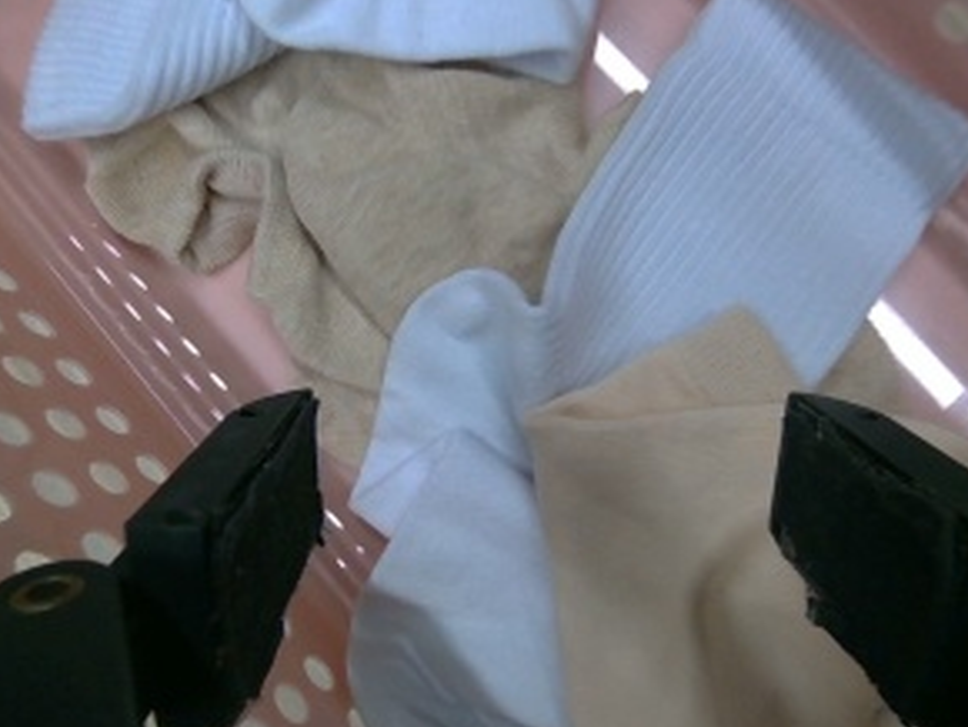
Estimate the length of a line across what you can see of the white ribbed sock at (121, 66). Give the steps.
Real size: about 5.4 cm
Edges: (31, 66), (248, 66)
Size in the image = 248 - 31 = 217 px
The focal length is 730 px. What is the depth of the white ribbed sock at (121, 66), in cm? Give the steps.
Depth = focal length * real size / size in the image = 730 * 5.4 / 217 = 18.2 cm
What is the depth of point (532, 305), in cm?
14.8
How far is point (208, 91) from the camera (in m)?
0.173
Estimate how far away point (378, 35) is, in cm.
16.0
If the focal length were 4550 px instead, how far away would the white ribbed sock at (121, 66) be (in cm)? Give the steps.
Depth = focal length * real size / size in the image = 4550 * 5.4 / 217 = 113.2 cm
